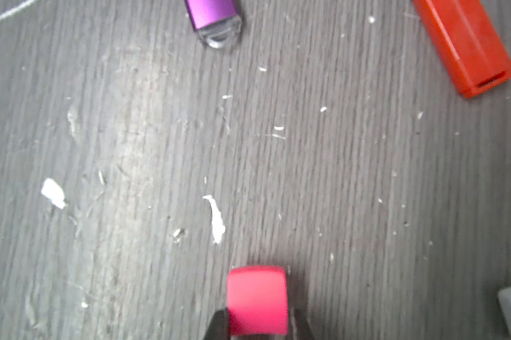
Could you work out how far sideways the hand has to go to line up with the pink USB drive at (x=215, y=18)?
left by 1.7 cm
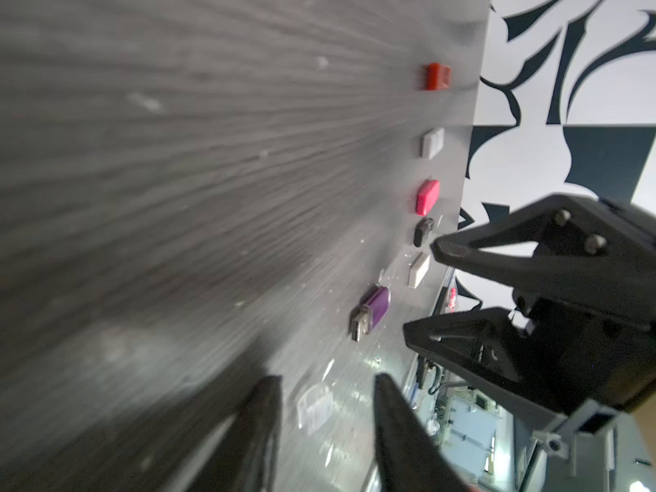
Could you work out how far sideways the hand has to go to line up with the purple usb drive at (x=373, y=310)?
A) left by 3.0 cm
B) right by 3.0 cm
B
